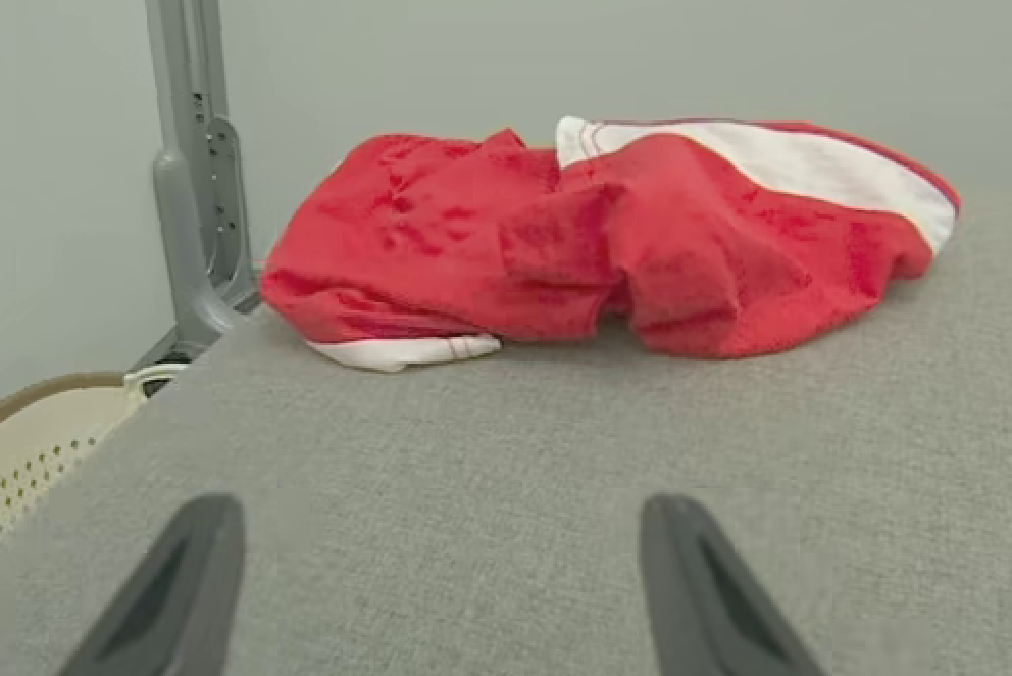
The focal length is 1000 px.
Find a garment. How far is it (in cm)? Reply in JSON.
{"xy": [729, 231], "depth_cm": 33.6}
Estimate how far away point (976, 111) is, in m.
0.748
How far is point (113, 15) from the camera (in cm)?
78.2
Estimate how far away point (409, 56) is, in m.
0.895
